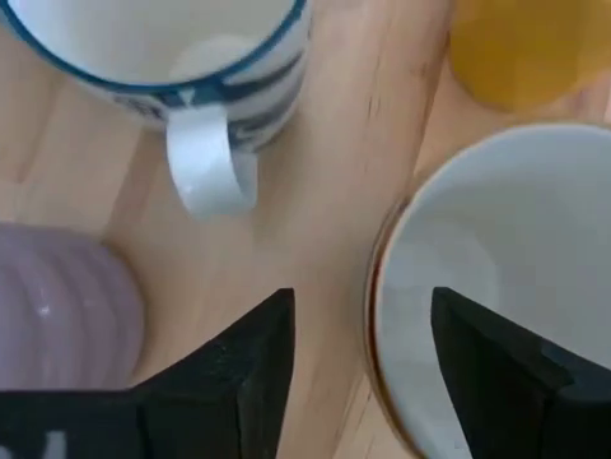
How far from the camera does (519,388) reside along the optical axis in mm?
64

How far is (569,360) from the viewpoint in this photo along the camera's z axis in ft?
0.211

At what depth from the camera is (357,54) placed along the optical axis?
21.8 centimetres

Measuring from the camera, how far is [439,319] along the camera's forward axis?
0.098 meters

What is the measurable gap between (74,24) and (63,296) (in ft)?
0.273

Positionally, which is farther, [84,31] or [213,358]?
[84,31]

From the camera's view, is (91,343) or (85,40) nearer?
(85,40)

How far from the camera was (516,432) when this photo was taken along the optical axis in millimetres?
65

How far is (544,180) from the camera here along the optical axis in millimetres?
127

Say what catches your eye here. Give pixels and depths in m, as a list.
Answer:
- orange mug [563,46]: 0.149 m
- flowered mug [143,37]: 0.210 m
- white-inside mug [536,255]: 0.158 m
- ribbed purple mug [13,300]: 0.118 m

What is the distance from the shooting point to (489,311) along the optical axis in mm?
87

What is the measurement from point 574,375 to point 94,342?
14.9 cm

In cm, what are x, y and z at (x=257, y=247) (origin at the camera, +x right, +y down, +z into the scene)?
(-2.3, 0.9, 20.9)

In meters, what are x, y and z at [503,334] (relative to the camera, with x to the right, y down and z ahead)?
(0.037, 0.020, 0.075)

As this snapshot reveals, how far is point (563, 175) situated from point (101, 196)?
0.202 metres

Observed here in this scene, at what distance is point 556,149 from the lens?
0.364ft

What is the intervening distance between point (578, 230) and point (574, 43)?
69 millimetres

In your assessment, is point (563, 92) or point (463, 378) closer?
point (463, 378)
